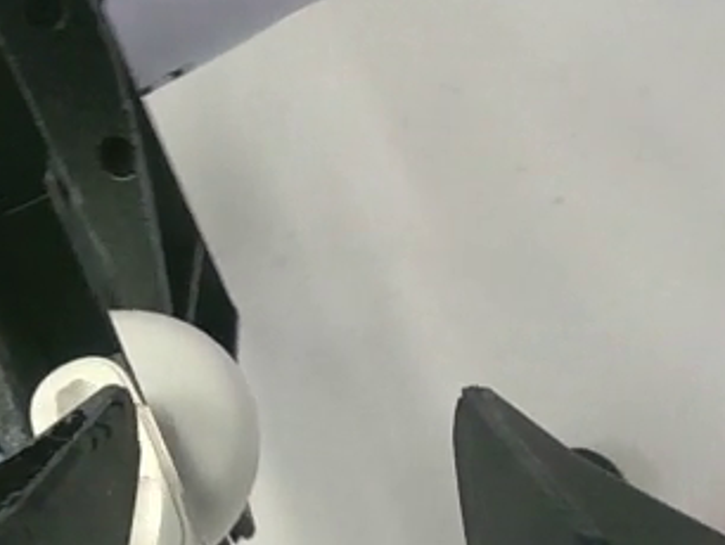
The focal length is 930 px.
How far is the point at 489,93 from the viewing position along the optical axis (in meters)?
0.59

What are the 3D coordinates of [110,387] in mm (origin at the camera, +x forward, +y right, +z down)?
(141, -39, 18)

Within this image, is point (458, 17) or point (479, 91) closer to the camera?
point (479, 91)

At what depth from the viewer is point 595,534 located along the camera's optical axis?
0.09 metres

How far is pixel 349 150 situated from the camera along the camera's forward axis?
1.984 feet

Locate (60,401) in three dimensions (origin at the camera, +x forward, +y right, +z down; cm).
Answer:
(17.3, -5.8, 2.5)

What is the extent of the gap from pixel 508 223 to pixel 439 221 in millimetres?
41

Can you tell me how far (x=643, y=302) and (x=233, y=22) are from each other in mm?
489

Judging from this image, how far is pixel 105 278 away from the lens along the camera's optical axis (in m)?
0.19

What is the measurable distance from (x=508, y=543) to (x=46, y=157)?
0.471ft

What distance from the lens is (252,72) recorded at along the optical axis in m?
0.70

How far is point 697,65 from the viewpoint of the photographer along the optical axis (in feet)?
1.78

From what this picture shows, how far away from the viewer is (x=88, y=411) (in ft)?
0.42

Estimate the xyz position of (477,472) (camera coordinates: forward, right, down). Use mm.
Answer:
(132, 16, 29)

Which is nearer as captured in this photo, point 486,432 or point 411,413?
point 486,432

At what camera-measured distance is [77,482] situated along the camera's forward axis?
105mm

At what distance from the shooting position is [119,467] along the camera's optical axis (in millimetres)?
127

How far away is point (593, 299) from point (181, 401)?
34.2cm

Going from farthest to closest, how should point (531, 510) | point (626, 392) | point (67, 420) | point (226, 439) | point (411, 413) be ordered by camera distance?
point (411, 413) → point (626, 392) → point (226, 439) → point (67, 420) → point (531, 510)

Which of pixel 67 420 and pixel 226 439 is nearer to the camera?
pixel 67 420

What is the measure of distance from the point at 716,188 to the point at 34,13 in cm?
39.2

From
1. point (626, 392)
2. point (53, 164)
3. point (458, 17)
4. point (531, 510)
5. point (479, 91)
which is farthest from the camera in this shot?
point (458, 17)

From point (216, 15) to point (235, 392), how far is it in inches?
26.88
